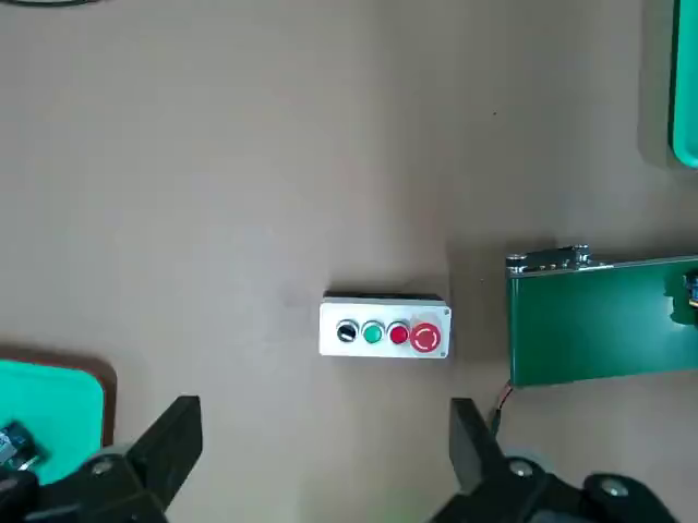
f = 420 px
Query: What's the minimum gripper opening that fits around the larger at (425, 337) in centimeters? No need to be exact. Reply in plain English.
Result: It's about 4 cm across.
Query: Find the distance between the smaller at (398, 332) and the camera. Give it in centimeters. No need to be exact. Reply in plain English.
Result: The smaller at (398, 332) sits about 54 cm away.
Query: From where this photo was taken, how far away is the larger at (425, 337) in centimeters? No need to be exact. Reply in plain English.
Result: The depth is 53 cm.
